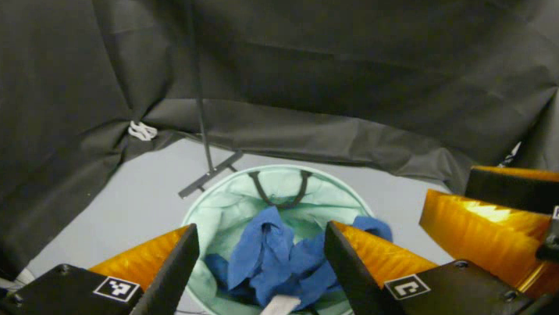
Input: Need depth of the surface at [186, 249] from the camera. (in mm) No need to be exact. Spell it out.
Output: One hundred twenty-nine millimetres
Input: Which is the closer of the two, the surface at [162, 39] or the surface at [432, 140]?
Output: The surface at [162, 39]
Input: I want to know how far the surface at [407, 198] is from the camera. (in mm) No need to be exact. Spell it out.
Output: Eight hundred thirty-nine millimetres
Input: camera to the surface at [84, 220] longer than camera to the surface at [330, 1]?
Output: Yes
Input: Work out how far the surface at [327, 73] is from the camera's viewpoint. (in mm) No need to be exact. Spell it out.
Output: Six hundred eighteen millimetres
